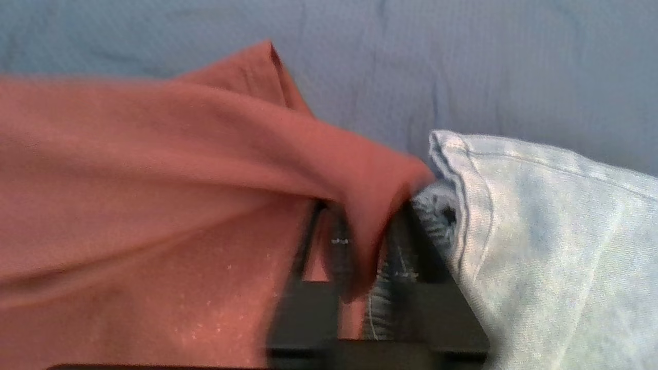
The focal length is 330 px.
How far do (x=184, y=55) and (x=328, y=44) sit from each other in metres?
0.112

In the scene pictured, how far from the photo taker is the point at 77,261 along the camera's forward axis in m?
0.191

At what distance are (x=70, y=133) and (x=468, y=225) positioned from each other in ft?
0.787

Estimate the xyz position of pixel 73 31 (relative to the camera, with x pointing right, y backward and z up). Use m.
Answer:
(-0.203, -0.258, 0.125)

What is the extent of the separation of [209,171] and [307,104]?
89mm

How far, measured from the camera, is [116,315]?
0.637ft

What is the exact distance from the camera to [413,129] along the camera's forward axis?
0.817 ft

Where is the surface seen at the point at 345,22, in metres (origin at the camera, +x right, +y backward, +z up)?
(0.012, -0.252, 0.127)

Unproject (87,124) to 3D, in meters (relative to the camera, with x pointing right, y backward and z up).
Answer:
(-0.151, -0.203, 0.040)

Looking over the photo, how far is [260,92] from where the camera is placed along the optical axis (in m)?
0.235

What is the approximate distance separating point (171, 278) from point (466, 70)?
0.841ft

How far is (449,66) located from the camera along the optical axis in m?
0.250

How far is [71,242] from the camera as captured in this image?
19.3 centimetres

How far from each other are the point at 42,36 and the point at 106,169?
0.500 ft

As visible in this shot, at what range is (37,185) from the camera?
0.197m

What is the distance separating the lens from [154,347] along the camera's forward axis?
7.52 inches

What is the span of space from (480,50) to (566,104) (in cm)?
8.1

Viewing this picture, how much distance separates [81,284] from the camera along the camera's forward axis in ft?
0.634
